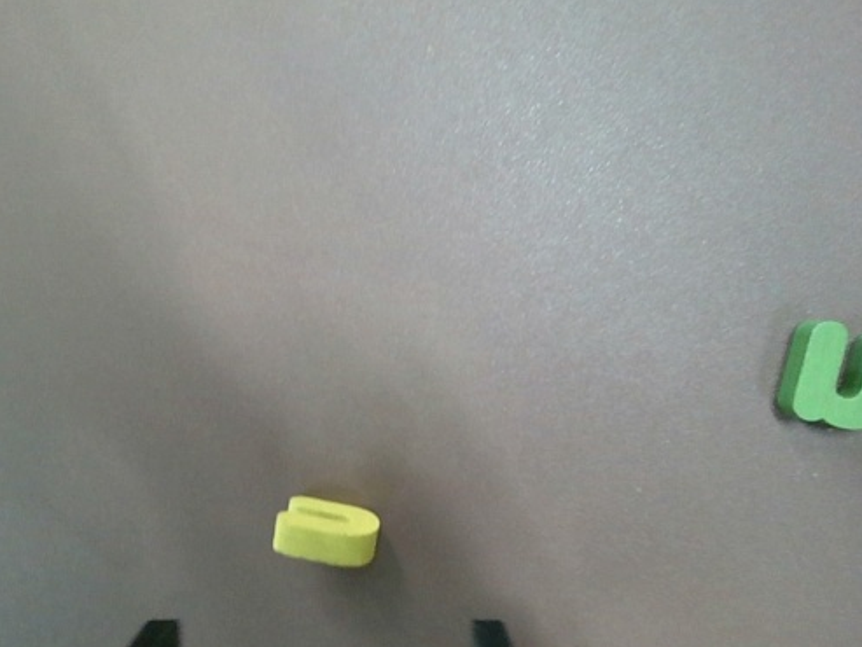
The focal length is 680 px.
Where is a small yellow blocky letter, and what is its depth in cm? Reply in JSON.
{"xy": [320, 532], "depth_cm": 15.5}
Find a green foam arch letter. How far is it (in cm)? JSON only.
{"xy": [848, 394], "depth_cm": 15.8}
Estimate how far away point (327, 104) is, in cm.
16.6
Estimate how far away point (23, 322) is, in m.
0.179
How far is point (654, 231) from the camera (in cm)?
16.2
